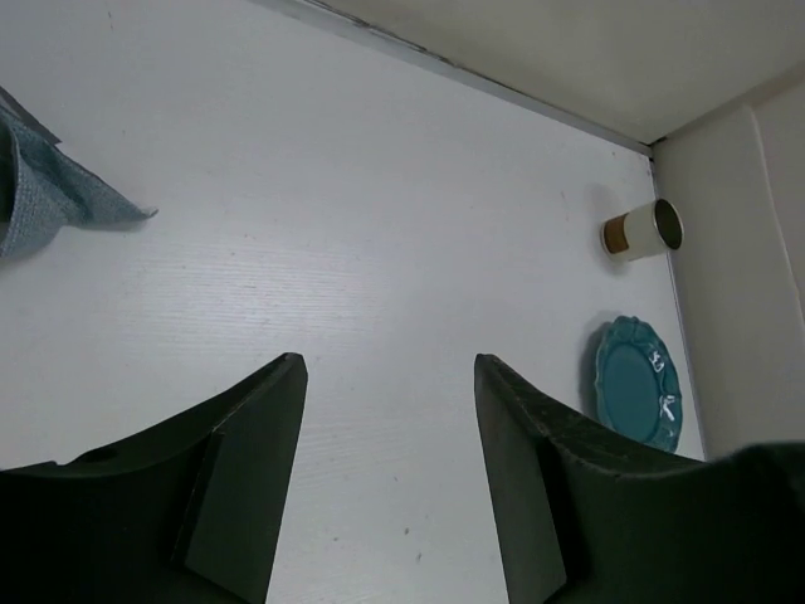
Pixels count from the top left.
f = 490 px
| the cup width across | 7 cm |
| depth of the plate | 68 cm |
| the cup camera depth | 66 cm |
